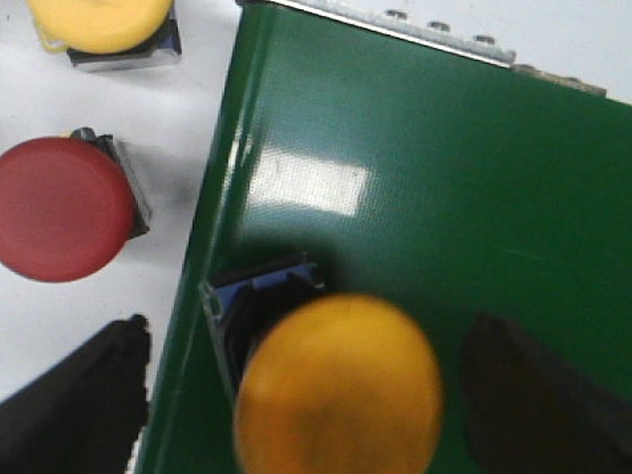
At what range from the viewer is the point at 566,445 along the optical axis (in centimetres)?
8.8

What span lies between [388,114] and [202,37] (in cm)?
9.3

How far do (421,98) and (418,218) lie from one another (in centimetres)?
3.5

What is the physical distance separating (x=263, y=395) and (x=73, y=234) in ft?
0.233

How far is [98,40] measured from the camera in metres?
0.166

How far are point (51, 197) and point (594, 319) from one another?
16.2cm

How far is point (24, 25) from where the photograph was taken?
23.0cm

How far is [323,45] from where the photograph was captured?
0.180m

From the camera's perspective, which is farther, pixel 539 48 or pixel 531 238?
pixel 539 48

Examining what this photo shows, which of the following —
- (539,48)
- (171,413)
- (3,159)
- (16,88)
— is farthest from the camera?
(539,48)

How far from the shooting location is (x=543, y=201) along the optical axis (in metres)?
0.197

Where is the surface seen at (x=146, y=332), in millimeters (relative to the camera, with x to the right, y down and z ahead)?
(-32, 18, 125)

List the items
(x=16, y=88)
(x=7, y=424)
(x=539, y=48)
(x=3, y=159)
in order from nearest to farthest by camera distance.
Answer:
(x=7, y=424), (x=3, y=159), (x=16, y=88), (x=539, y=48)

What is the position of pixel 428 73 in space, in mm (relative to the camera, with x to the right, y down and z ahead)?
(32, -47, 186)

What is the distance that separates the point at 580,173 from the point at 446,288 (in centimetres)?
5.4

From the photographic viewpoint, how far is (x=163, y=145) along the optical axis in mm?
243

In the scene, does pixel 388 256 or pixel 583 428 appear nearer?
pixel 583 428

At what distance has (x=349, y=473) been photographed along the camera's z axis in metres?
0.133

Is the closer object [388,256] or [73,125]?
[388,256]

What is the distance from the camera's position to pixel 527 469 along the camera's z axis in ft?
0.325

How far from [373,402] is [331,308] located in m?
0.021

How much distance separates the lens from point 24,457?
0.252ft

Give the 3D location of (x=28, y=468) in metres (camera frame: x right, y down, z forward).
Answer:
(-0.034, 0.027, 0.078)
